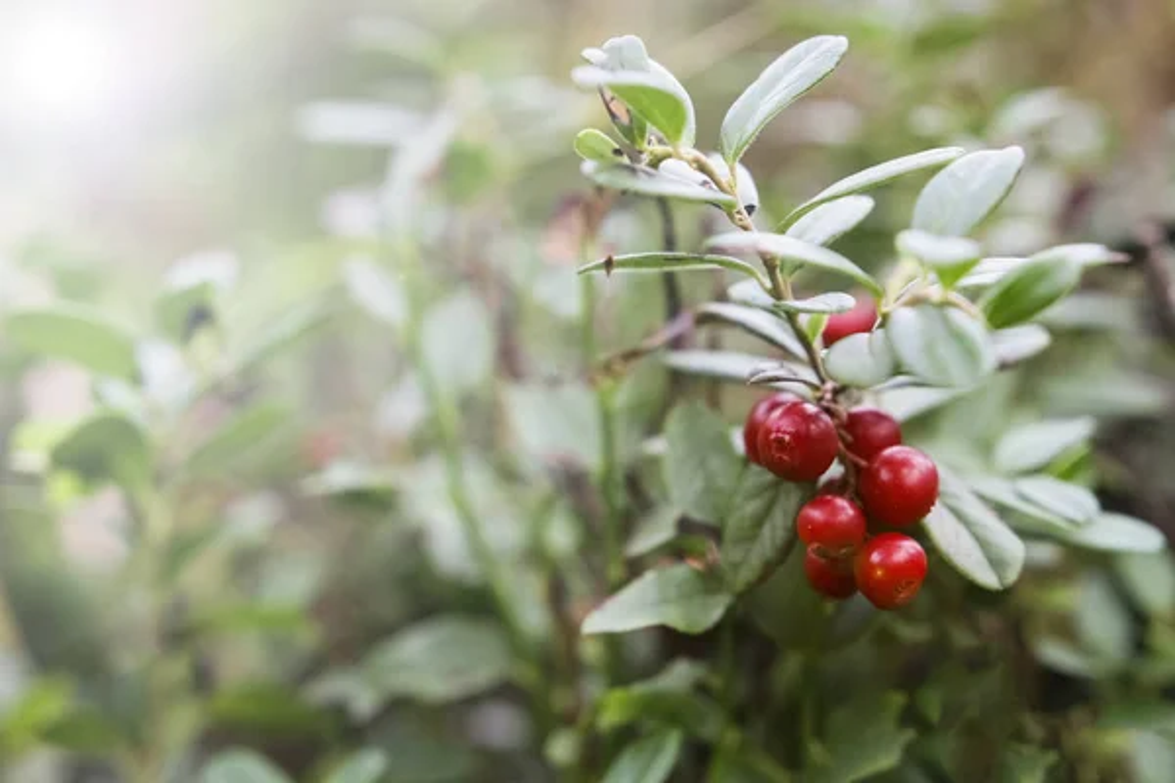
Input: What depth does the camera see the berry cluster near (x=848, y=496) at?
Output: roughly 18.2 centimeters
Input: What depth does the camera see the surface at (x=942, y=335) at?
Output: roughly 16.2 centimeters
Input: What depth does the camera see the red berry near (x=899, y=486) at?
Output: roughly 17.5 centimeters
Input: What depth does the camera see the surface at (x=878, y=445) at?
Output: roughly 18.2 centimeters
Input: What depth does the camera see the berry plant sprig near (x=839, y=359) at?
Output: roughly 16.8 centimeters
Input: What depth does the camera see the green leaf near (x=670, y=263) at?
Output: roughly 17.3 centimeters
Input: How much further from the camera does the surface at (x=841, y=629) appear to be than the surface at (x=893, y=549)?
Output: roughly 3.1 centimeters
